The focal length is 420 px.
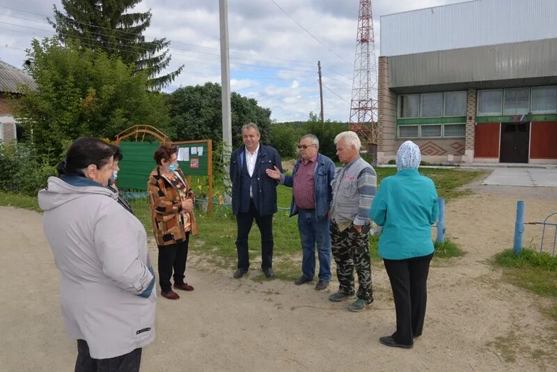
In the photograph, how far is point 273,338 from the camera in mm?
3592

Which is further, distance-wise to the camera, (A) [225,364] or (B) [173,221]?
(B) [173,221]

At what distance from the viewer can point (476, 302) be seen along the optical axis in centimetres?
424

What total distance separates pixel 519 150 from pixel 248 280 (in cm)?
2271

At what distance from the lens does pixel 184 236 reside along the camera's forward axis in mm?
4492

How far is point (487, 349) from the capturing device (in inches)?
131

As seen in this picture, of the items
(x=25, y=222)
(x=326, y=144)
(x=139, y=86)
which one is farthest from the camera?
(x=326, y=144)

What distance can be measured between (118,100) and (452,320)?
12.3m

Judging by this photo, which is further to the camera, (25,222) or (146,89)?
(146,89)

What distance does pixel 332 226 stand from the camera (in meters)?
4.29

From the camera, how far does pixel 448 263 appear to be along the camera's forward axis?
5617mm

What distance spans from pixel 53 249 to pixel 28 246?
216 inches

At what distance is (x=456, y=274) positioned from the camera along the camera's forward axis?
201 inches

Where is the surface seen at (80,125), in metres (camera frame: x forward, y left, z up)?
(12.59, 6.00, 1.83)

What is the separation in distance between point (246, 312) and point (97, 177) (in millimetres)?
2534

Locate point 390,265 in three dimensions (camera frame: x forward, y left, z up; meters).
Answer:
(3.40, -0.92, -0.65)

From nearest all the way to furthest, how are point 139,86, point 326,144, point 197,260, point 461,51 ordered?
point 197,260, point 139,86, point 461,51, point 326,144

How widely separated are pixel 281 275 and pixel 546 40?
21600 millimetres

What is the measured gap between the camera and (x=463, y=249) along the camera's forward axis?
6.34m

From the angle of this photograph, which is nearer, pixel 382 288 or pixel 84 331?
pixel 84 331

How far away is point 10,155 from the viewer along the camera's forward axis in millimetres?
12875

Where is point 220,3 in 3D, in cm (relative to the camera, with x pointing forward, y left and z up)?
(884, 124, 389)

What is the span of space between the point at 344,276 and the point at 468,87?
2195cm
